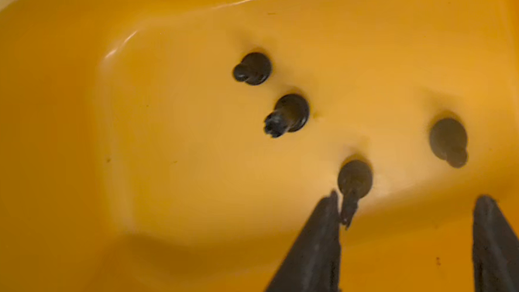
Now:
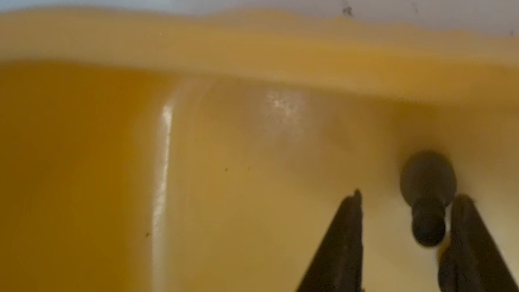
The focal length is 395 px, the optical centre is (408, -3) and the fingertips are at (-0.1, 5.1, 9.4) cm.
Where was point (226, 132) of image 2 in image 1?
[141, 75]
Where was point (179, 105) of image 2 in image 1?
[111, 63]
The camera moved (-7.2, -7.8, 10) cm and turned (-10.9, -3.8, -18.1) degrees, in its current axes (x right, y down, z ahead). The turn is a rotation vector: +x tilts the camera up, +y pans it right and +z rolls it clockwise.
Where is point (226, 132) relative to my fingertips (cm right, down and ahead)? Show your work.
Same point in image 1: (141, 75)
Lens distortion: small
With the camera's turn undone = (141, 75) rotated by (10.9, 3.8, 18.1) degrees = (178, -80)
Shift in y = -80 − 132 = -212 px
Pixels from centre = -80 − (-3) = -77 px
Depth = (focal length × move down − pixels from centre × move ahead) / shift = (395 × (-7.8) − (-77) × 10) / (-212) = (-3081 − (-770)) / (-212) = -2311 / (-212) = 10.9 cm
Right of the camera ≈ -5.0 cm
Down from the camera ≈ 3.5 cm
Offset = (right, down, depth) − fingertips = (-5.0, 3.5, 10.9) − (-0.1, 5.1, 9.4) = (-4.9, -1.6, 1.5) cm
Between the fingers? no
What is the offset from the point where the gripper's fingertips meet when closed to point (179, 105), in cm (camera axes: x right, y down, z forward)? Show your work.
Same point in image 1: (111, 63)
Lens distortion: small
With the camera's turn undone = (111, 63) rotated by (10.9, 3.8, 18.1) degrees = (154, -100)
Shift in y = -100 − 105 = -205 px
Pixels from centre = -100 − (-3) = -97 px
Depth = (focal length × move down − pixels from centre × move ahead) / shift = (395 × (-7.8) − (-97) × 10) / (-205) = (-3081 − (-970)) / (-205) = -2111 / (-205) = 10.3 cm
Right of the camera ≈ -6.0 cm
Down from the camera ≈ 2.6 cm
Offset = (right, down, depth) − fingertips = (-6.0, 2.6, 10.3) − (-0.1, 5.1, 9.4) = (-5.9, -2.5, 0.9) cm
Between the fingers? no
